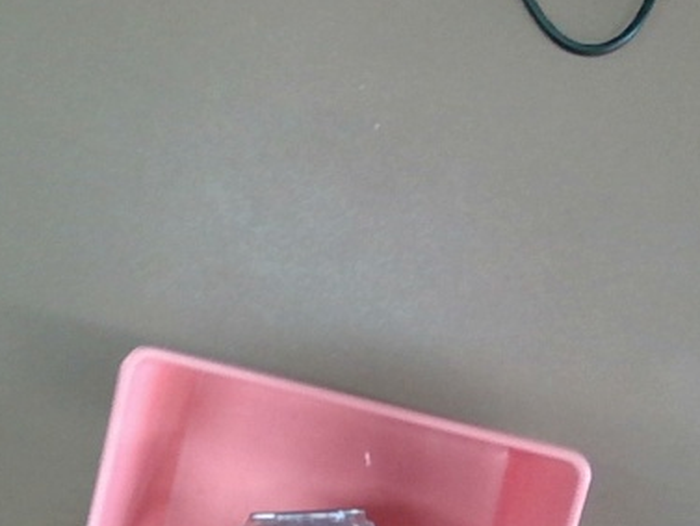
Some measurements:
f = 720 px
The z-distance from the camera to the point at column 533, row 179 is 28.7 centimeters.
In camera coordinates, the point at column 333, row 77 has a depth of 29.0 centimeters.
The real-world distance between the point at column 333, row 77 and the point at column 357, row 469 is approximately 15.4 centimeters.
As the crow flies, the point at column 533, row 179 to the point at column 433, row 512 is 13.7 centimeters.
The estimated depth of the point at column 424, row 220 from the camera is 28.6 centimeters.
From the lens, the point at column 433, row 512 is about 27.6 centimeters away.
